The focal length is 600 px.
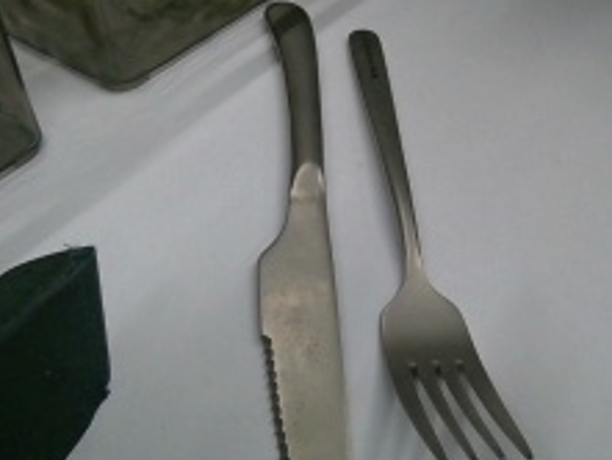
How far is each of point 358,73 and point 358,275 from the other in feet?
0.316

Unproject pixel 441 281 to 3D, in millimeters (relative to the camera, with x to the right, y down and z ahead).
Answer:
(39, 15, 170)

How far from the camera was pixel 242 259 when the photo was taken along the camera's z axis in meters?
0.174

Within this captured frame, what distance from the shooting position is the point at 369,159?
204mm

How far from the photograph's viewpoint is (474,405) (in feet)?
0.473

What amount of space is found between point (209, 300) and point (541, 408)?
90mm

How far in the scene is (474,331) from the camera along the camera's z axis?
0.159 metres

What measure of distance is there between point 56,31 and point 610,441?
0.719 ft

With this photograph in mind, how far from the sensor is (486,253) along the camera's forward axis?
177 mm

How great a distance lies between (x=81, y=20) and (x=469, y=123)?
0.140 m

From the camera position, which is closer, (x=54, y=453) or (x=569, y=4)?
(x=54, y=453)

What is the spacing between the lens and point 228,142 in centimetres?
20.8

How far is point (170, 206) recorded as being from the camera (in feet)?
0.615

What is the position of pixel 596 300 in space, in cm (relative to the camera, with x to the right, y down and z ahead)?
(8.3, 2.0, 16.6)

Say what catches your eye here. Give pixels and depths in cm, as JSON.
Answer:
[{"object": "knife", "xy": [306, 314], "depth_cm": 16.0}]

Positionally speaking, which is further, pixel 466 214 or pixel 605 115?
pixel 605 115

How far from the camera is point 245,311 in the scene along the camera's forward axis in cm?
16.2

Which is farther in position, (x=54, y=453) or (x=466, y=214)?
(x=466, y=214)
